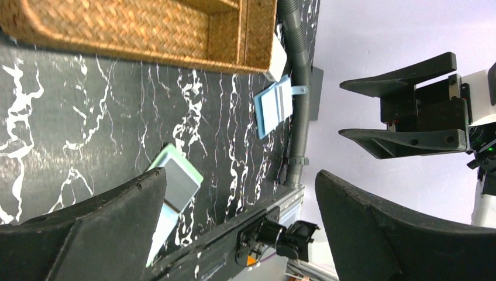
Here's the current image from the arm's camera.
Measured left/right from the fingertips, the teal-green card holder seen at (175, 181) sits 99 mm left.
